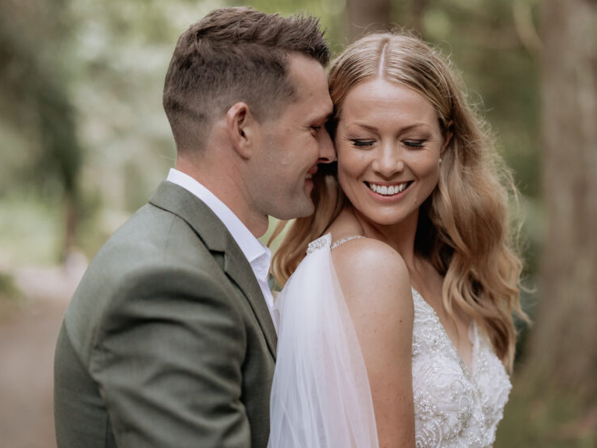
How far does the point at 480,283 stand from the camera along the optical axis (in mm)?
3010

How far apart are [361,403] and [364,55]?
45.9 inches

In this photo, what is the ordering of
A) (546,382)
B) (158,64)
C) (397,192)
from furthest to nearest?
(158,64) → (546,382) → (397,192)

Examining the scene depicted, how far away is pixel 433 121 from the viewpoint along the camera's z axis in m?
2.50

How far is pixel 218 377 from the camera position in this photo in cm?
168

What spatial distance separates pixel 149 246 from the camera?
71.1 inches

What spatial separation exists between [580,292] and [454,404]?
11.8ft

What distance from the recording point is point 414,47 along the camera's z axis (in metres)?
2.54

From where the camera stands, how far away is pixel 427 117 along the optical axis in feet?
8.07

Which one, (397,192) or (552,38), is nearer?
(397,192)

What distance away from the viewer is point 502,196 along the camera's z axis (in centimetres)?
297

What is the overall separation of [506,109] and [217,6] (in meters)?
4.84

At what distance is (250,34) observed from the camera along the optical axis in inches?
85.5

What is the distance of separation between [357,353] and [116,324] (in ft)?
2.33

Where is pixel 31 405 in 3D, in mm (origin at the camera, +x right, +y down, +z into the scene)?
(-3090, 2108, 8616)

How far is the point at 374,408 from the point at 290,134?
0.86 metres

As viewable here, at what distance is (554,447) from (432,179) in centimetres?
334

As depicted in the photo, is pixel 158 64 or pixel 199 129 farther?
pixel 158 64

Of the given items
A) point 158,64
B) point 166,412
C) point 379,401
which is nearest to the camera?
point 166,412

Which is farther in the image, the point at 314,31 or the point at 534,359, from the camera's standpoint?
the point at 534,359

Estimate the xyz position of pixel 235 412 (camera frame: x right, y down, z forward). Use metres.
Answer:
(-0.14, 0.44, 1.70)

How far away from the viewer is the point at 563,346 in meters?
5.64

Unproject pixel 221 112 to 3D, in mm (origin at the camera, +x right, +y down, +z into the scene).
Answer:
(-224, -325, 2139)
